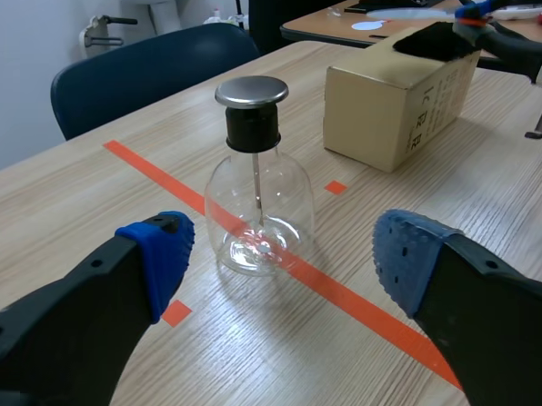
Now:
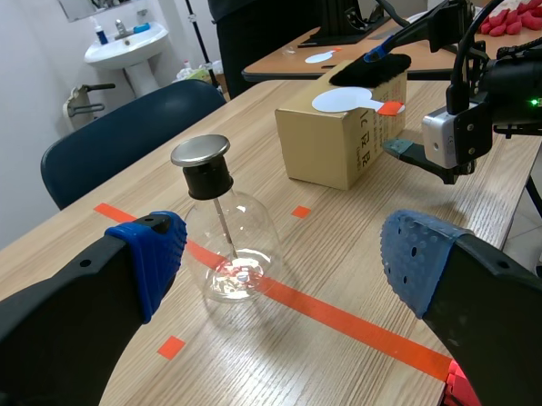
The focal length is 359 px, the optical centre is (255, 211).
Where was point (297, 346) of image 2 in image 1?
[320, 337]
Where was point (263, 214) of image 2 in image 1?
[303, 182]
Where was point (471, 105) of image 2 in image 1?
out of view
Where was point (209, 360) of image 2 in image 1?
[217, 335]
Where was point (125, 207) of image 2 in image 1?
[137, 149]
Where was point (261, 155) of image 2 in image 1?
[295, 118]
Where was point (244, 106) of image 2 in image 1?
[279, 64]
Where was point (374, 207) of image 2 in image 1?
[419, 196]
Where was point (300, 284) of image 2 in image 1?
[329, 267]
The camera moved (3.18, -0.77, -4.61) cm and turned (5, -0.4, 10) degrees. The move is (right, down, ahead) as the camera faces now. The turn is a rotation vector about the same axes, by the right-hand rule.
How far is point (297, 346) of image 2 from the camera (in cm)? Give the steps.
Same point in image 1: (320, 337)
Lens distortion: small
With the camera's turn undone = (320, 337) rotated by (-5, 0.4, -10) degrees = (349, 359)
Parallax in x = 349 - 297 = 52 px
Pixels from centre = 349 - 255 = 94 px
Depth = (focal length × move right - pixels from centre × move ahead) / parallax = (359 × 3.18 - 94 × (-4.61)) / 52 = (1141.62 - (-433.34)) / 52 = 1574.96 / 52 = 30.3 cm
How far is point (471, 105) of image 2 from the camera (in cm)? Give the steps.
Same point in image 1: out of view, so can't triangulate
Estimated depth ≈ 28.8 cm
